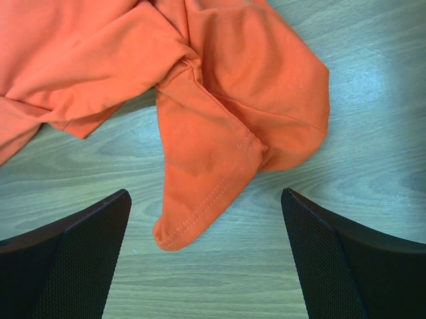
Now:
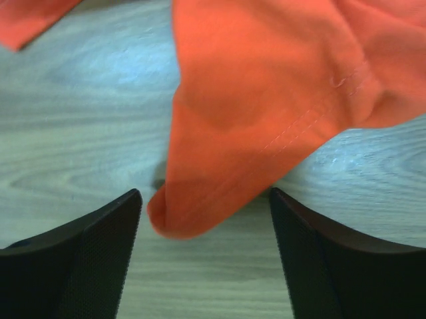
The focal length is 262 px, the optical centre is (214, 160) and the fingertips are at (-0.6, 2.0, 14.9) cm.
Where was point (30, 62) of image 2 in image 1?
[89, 143]
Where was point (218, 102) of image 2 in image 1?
[187, 161]
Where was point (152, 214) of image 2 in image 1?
[156, 232]
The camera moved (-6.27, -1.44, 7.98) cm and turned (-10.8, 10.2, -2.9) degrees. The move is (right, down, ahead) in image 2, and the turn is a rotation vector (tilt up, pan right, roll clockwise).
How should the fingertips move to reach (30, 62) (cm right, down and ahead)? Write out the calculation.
In image 1: (89, 143)
Lens distortion: small, but there's too little parallax to triangulate reliably
Depth by eye ≈ 15.0 cm
Right of the camera ≈ -10.7 cm
Down from the camera ≈ -5.7 cm
Offset = (right, down, depth) − fingertips = (-10.7, -5.7, 15.0) − (-0.6, 2.0, 14.9) = (-10.1, -7.7, 0.1) cm
Between the fingers? no
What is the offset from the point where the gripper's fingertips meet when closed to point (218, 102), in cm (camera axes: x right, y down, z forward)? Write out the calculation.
In image 1: (187, 161)
Lens distortion: small
Without the rotation = (187, 161) rotated by (10.8, -10.2, 2.9) degrees = (139, 107)
Shift in x = 139 − 218 = -79 px
Pixels from centre = 139 − 214 = -75 px
Depth = (focal length × move right − pixels from centre × move ahead) ÷ shift = (262 × (-6.27) − (-75) × 7.98) ÷ (-79) = (-1642.74 − (-598.5)) ÷ (-79) = -1044.24 ÷ (-79) = 13.2 cm
Right of the camera = (x − centre x) × depth ÷ focal length = (218 − 214) × 13.2 ÷ 262 = 0.2 cm
Down from the camera = (y − centre y) × depth ÷ focal length = (102 − 160) × 13.2 ÷ 262 = -2.9 cm
Offset = (right, down, depth) − fingertips = (0.2, -2.9, 13.2) − (-0.6, 2.0, 14.9) = (0.8, -4.9, -1.7) cm
Between the fingers? no
